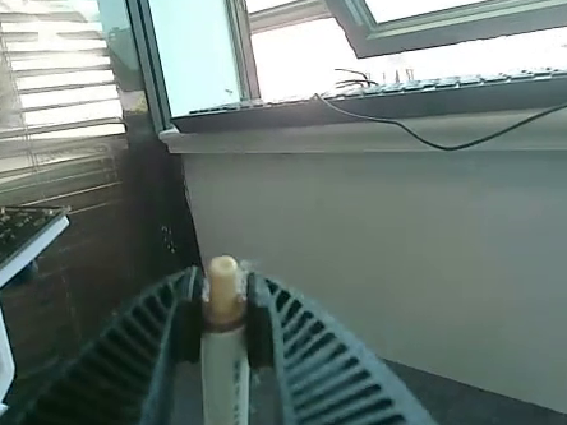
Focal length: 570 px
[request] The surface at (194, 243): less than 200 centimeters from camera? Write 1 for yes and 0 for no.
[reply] 1
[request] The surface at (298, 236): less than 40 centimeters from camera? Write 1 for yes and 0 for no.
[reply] 0
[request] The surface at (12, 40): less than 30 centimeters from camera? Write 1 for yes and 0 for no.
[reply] 0
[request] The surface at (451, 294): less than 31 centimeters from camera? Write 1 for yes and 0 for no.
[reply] 0
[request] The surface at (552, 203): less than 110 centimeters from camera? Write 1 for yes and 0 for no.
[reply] 1
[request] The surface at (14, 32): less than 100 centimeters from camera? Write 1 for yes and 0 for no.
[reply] 1
